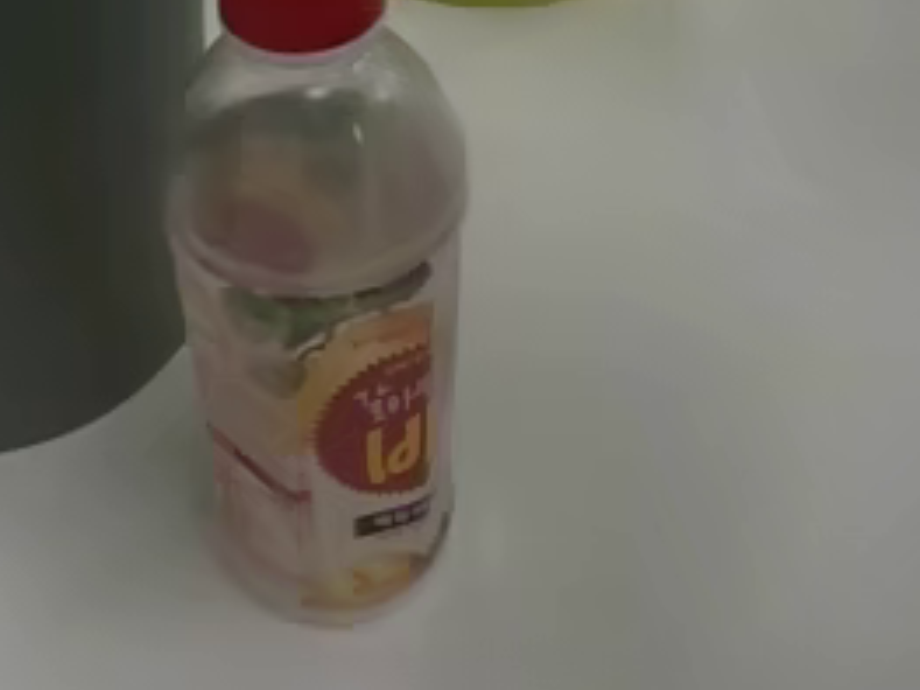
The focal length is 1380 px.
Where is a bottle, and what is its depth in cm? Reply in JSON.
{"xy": [316, 208], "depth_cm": 27.2}
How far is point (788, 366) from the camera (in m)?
0.443
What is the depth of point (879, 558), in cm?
39.7
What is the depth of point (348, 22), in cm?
25.4
